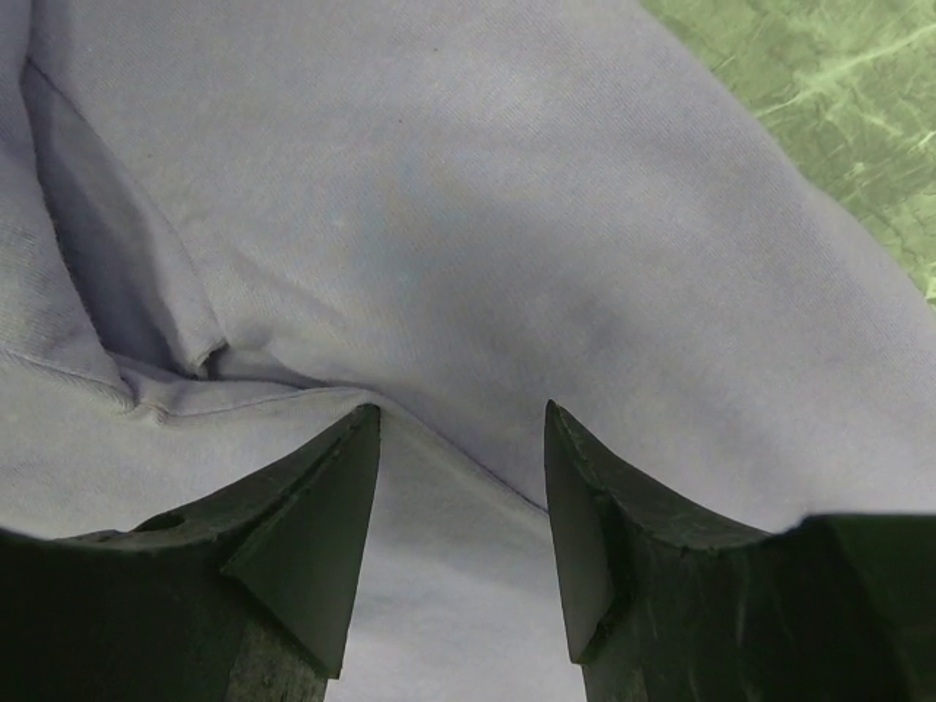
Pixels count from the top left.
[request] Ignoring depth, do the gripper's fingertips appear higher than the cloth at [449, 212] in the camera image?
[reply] no
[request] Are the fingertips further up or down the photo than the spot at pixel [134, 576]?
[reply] up
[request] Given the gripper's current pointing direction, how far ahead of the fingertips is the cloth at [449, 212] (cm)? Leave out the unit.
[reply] 2.8
